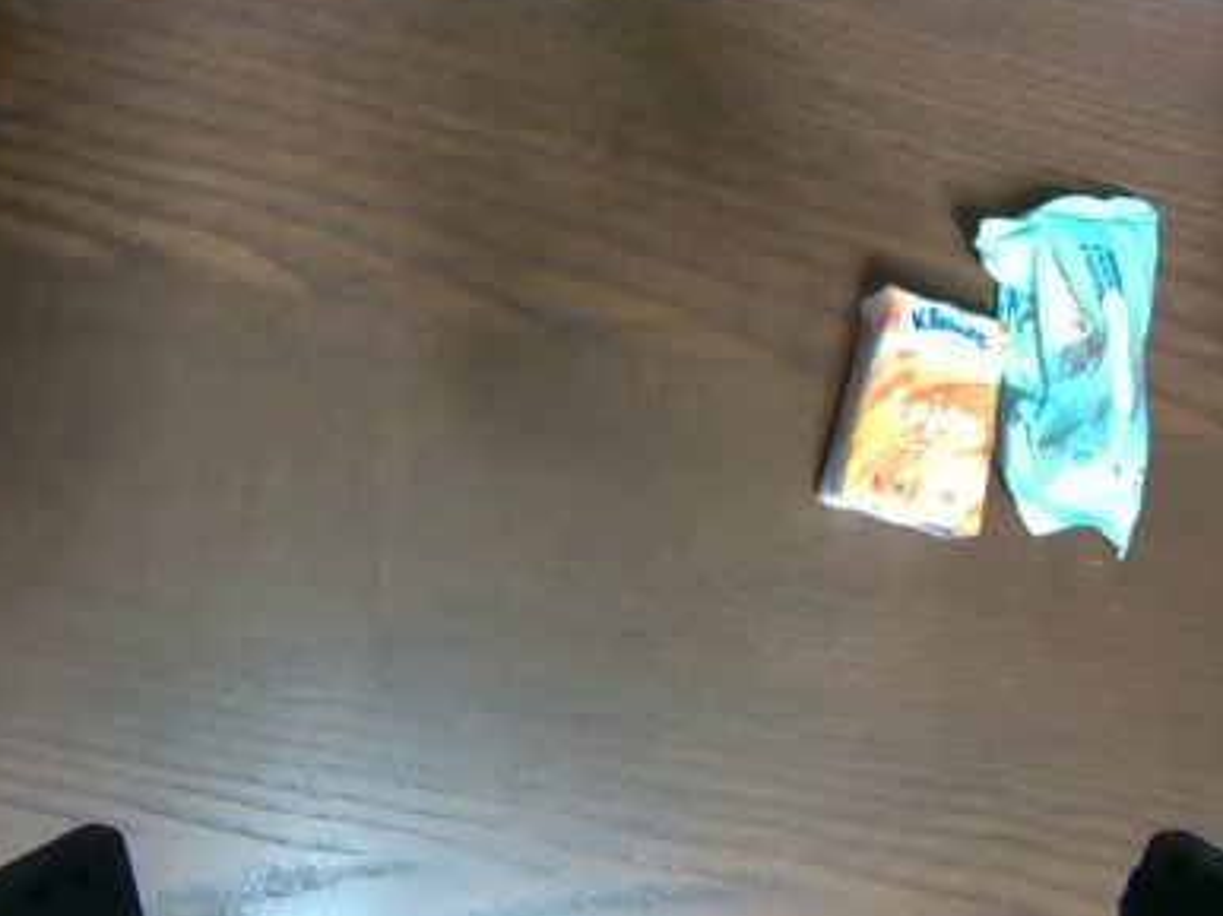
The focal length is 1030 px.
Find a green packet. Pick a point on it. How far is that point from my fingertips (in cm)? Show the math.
Where the fingertips would meet: at (618, 888), depth ~ 9.5 cm
Green packet: at (1069, 255), depth ~ 33.6 cm
Forward = object depth - fingertip depth = 33.6 - 9.5 = 24.1 cm
Right of the fingertips ~ 14.5 cm
Down from the fingertips ~ -12.2 cm
Distance = sqrt(forward**2 + right**2 + down**2) = sqrt(24.1**2 + 14.5**2 + (-12.2)**2) = 30.7 cm
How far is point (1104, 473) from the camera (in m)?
0.34
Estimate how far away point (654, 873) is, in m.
0.35
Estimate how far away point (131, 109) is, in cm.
33.6
